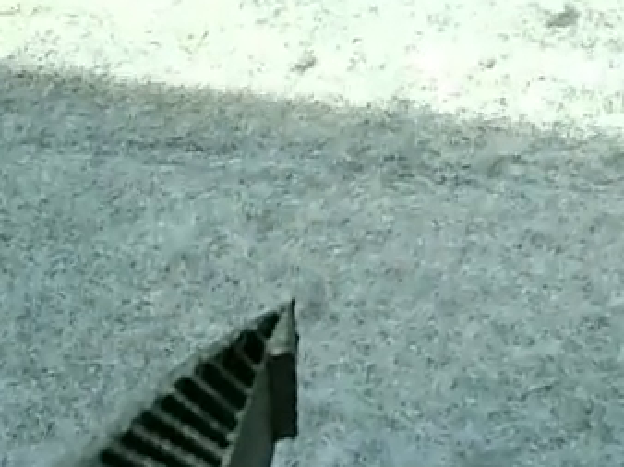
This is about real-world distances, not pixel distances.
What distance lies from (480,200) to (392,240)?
0.095 ft

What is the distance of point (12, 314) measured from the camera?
0.829ft

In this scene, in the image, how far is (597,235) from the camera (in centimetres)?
23.2

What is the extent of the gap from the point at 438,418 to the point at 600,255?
64mm

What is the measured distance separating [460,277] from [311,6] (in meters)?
0.12

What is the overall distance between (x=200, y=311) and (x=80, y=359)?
0.119 ft

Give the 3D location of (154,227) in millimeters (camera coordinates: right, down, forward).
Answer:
(-48, -2, 258)

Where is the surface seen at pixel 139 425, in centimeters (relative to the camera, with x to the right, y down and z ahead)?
(-2.1, 2.3, 10.2)

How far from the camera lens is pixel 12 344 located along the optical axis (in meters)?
0.25

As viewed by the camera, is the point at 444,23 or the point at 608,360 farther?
the point at 444,23

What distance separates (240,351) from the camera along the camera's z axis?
0.12 m

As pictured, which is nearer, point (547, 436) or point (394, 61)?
point (547, 436)

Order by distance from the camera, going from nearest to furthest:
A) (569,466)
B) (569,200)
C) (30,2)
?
1. (569,466)
2. (569,200)
3. (30,2)

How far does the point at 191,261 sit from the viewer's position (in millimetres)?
250

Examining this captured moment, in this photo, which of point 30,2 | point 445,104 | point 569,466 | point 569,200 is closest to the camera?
point 569,466

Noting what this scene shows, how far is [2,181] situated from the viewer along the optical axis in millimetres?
277

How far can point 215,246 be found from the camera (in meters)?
0.25

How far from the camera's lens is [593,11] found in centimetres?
26.9

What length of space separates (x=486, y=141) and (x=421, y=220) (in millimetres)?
34

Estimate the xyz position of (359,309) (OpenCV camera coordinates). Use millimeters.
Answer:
(13, 21, 233)

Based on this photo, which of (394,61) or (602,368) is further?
(394,61)

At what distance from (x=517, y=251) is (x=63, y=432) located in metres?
0.14

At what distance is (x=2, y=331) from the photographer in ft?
0.82
